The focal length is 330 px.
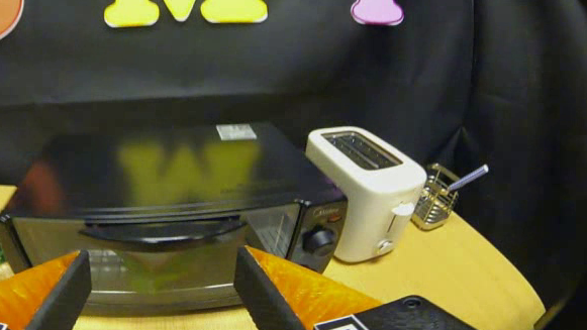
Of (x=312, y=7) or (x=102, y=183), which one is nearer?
(x=102, y=183)

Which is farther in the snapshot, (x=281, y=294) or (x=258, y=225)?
(x=258, y=225)

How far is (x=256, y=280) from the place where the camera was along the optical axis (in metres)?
0.130

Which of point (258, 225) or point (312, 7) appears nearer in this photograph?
point (258, 225)

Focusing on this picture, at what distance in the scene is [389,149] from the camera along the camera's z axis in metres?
0.476

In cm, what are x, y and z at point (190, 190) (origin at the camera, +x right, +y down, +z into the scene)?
(-9.0, 2.7, 27.6)

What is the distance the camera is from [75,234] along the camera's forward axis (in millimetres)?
215

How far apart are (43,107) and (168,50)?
0.954 feet

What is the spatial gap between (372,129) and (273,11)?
42.1 cm

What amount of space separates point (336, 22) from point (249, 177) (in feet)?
1.820

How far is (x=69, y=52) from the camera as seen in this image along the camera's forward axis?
18.34 inches

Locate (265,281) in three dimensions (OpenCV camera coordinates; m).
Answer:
(-0.008, 0.054, 0.126)

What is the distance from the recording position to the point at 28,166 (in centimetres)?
51.8

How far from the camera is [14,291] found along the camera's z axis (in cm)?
7.8

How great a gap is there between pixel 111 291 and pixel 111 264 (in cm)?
5.0

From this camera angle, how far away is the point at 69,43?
0.459 meters

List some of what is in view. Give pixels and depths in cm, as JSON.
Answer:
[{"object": "black electric oven", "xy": [172, 202], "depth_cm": 25.4}, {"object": "utensil", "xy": [439, 192], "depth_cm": 55.2}, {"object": "white toaster", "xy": [369, 187], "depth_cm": 39.3}]

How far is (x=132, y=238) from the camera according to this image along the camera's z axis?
217 mm
